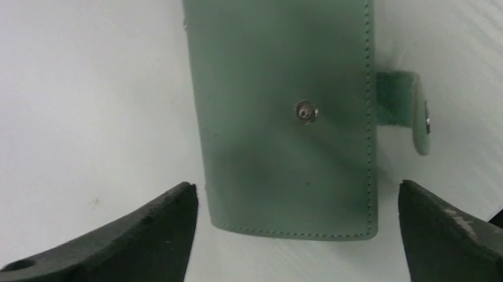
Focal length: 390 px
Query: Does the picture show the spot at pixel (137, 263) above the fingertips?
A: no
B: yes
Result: A
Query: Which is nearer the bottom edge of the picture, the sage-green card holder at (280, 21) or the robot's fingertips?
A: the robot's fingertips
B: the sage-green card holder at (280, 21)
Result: A
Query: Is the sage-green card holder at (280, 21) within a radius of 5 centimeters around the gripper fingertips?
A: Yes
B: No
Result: B
